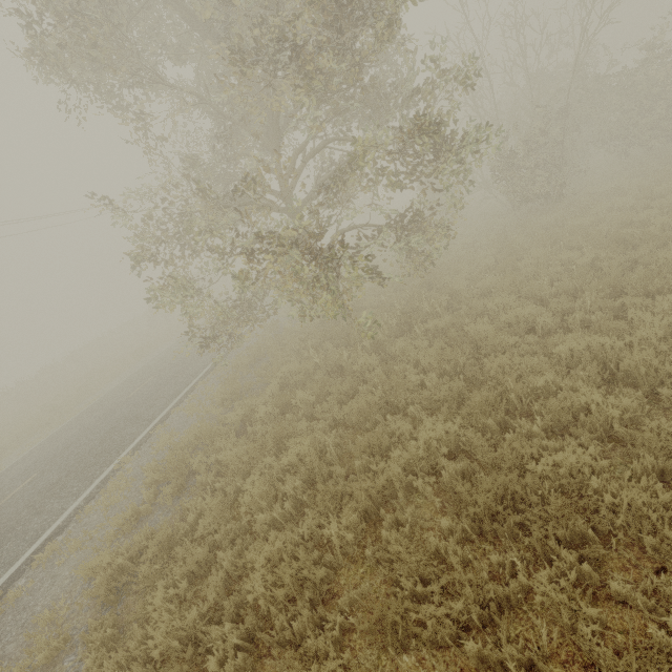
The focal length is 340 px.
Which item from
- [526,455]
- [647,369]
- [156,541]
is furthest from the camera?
[156,541]

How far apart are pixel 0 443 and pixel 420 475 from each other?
19.8 m

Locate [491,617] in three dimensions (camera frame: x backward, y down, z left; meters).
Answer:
(-3.34, 2.80, -1.55)

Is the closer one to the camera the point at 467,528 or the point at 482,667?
the point at 482,667

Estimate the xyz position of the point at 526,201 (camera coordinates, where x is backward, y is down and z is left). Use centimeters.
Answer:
(-1455, -584, -825)

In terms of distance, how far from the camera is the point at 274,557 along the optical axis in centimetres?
444

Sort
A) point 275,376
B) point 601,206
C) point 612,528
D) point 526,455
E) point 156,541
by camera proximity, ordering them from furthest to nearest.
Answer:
point 601,206 > point 275,376 > point 156,541 > point 526,455 > point 612,528

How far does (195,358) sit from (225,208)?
307 inches

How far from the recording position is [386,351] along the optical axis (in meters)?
9.08

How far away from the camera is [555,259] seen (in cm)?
988

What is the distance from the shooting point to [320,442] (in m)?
6.70

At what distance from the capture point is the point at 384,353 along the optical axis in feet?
30.2

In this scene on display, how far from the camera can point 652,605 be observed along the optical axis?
296 cm

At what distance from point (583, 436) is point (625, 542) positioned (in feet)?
4.58

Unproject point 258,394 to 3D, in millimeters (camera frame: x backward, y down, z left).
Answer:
(-10172, 1764, 2336)

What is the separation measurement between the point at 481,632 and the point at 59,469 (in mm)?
11988

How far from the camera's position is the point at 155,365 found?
57.6 ft

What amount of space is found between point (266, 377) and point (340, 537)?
6223 millimetres

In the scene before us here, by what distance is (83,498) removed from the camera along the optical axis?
27.1 feet

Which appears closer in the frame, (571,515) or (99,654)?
(571,515)

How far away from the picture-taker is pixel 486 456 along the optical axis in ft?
16.0

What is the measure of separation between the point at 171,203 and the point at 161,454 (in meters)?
7.00

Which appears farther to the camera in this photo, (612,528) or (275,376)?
(275,376)
